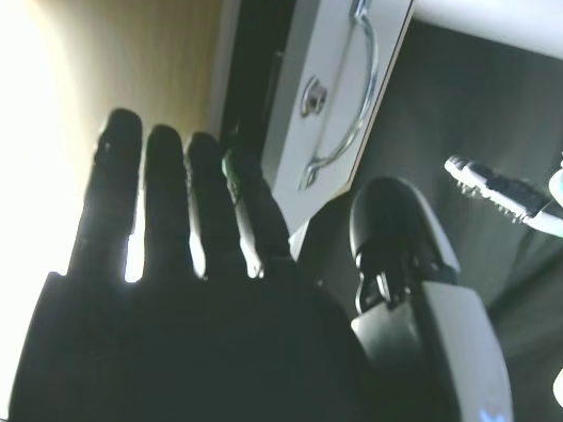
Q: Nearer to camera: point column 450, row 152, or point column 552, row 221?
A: Point column 552, row 221 is closer to the camera.
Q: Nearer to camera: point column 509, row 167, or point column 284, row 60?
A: Point column 284, row 60 is closer to the camera.
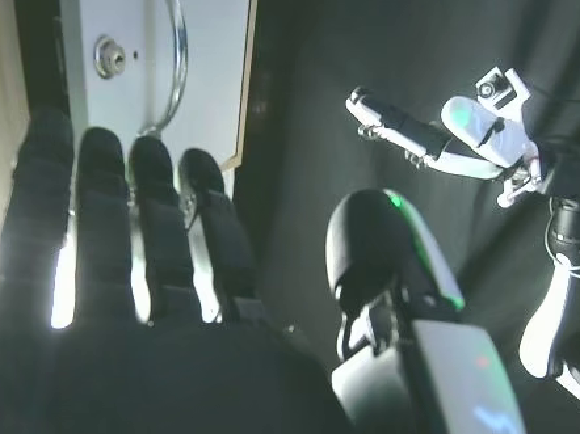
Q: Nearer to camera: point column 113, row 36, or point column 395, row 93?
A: Point column 113, row 36 is closer to the camera.
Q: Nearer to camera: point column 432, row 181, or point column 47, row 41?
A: Point column 47, row 41 is closer to the camera.
